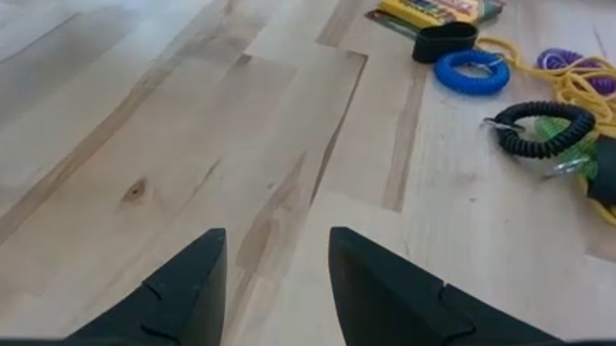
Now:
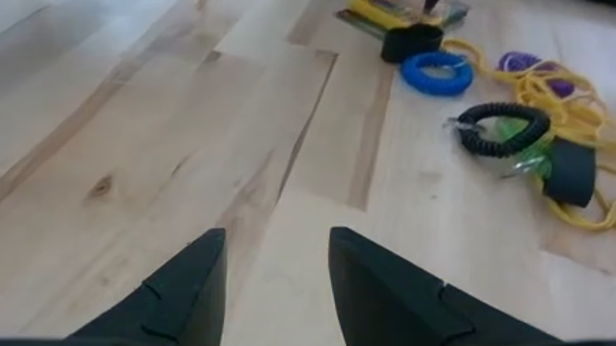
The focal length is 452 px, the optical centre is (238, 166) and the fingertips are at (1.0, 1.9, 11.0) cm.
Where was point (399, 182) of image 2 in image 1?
[435, 185]
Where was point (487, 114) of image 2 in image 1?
[525, 114]
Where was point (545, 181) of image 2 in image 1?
[590, 182]
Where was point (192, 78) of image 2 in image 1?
[222, 82]
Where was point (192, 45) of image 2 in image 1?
[222, 49]
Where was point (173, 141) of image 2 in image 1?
[205, 144]
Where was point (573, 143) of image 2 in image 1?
out of view
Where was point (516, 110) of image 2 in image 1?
[557, 109]
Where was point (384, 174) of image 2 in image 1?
[419, 176]
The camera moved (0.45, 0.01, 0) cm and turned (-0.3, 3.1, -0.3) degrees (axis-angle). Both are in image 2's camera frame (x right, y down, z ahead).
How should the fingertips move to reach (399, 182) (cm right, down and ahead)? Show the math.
In image 1: (435, 185)
Lens distortion: small
With the camera's turn undone = (435, 185) rotated by (0.3, -3.1, 0.3) degrees = (406, 183)
Disparity in x = 406 − 399 = 7 px, too small to triangulate
Depth by eye ≈ 24.7 cm
Right of the camera = (x − centre x) × depth / focal length = (399 − 238) × 24.7 / 452 = 8.8 cm
Down from the camera = (y − centre y) × depth / focal length = (182 − 166) × 24.7 / 452 = 0.9 cm
From the fingertips = (right, down, depth) − fingertips = (8.8, 0.9, 24.7) − (1.0, 1.9, 11.0) = (7.8, -1.0, 13.7) cm
Is that point where the fingertips would close? no
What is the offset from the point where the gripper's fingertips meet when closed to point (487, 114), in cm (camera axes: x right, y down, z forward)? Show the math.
In image 1: (525, 114)
Lens distortion: small
With the camera's turn undone = (525, 114) rotated by (0.3, -3.1, 0.3) degrees = (492, 115)
Disparity in x = 492 − 487 = 5 px, too small to triangulate
Depth by eye ≈ 29.0 cm
Right of the camera = (x − centre x) × depth / focal length = (487 − 238) × 29.0 / 452 = 16.0 cm
Down from the camera = (y − centre y) × depth / focal length = (114 − 166) × 29.0 / 452 = -3.3 cm
From the fingertips = (right, down, depth) − fingertips = (16.0, -3.3, 29.0) − (1.0, 1.9, 11.0) = (15.0, -5.2, 18.0) cm
Is that point where the fingertips would close? no
